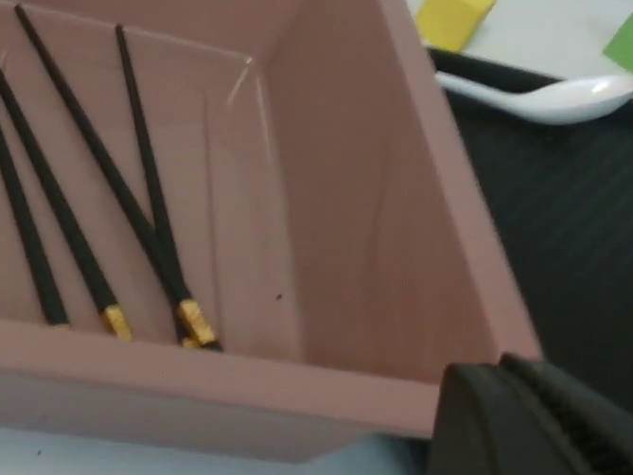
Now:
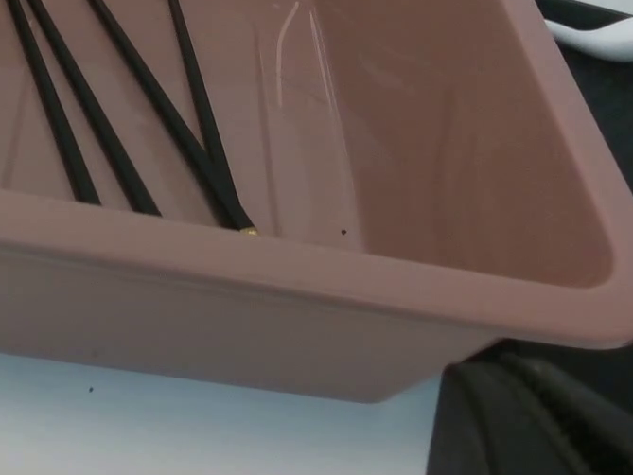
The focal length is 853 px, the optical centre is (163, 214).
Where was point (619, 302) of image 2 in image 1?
hidden
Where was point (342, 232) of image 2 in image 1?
[278, 297]
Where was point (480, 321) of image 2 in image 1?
[364, 421]
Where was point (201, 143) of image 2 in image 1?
[149, 219]
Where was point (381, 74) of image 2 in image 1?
[317, 150]
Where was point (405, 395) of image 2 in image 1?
[322, 458]
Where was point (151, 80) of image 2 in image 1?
[105, 153]
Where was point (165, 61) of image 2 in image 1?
[118, 131]
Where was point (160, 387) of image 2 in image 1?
[102, 455]
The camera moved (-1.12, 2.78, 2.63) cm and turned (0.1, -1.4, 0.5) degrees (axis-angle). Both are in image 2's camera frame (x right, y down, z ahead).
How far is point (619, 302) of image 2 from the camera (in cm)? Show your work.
Match in image 1: hidden, so can't triangulate
Estimated depth ≈ 19.3 cm
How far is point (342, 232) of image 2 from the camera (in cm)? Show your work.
Match in image 1: (278, 297)
Lens distortion: small
Corrected for the turn = (278, 297) rotated by (-0.1, 1.4, -0.5) degrees = (300, 298)
Disparity in y = 298 - 232 = 66 px
Pixels from centre = 298 - 214 = 84 px
Depth = (focal length * move down - pixels from centre * move ahead) / disparity = (853 * 2.78 - 84 * 2.63) / 66 = (2371.34 - 220.92) / 66 = 2150.42 / 66 = 32.6 cm
